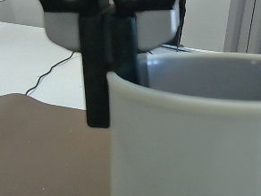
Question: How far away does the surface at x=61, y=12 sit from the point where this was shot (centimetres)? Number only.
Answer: 14.6

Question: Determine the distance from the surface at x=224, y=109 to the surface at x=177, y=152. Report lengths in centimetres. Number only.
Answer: 1.7

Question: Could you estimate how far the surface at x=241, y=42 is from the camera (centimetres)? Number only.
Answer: 53.5

